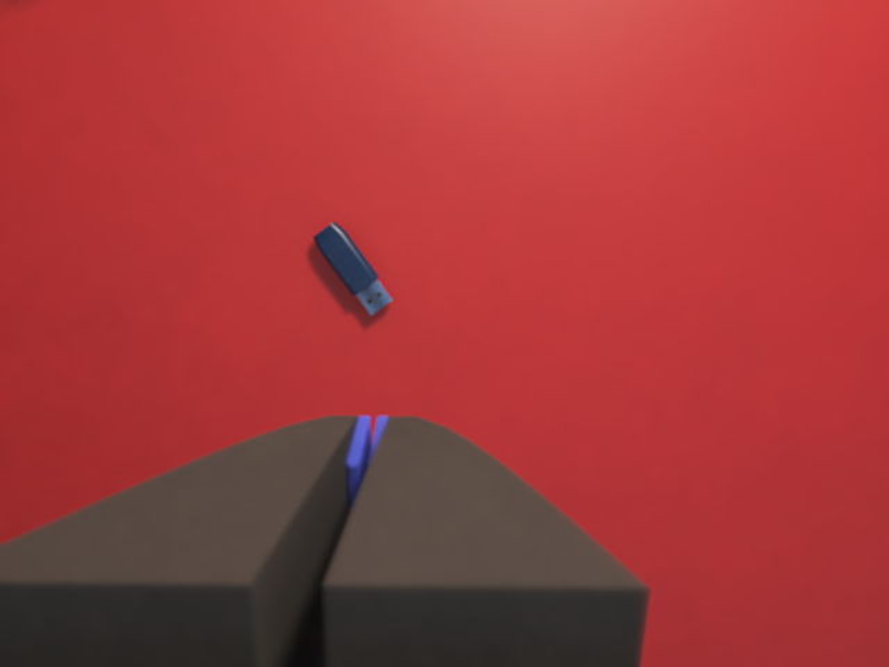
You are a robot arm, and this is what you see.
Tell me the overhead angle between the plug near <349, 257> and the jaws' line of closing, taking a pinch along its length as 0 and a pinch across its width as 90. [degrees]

53

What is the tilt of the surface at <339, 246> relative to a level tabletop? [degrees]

1

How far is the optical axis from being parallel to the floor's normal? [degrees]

9

